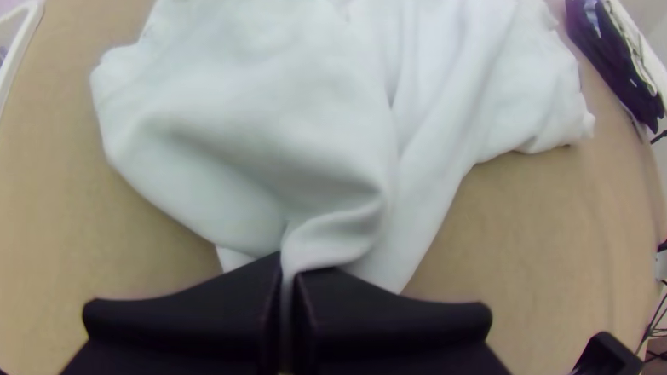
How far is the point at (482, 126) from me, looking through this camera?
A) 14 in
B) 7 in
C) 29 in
B) 7 in

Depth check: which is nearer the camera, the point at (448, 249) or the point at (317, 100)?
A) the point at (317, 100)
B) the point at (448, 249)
A) the point at (317, 100)

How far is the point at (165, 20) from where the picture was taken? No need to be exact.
5 in.

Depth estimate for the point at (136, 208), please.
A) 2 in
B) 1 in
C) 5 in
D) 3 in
C) 5 in

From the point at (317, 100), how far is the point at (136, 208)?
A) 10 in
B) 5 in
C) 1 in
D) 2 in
B) 5 in

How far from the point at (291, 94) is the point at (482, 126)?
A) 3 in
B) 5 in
B) 5 in

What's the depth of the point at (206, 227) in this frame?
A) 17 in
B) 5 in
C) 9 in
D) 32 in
B) 5 in

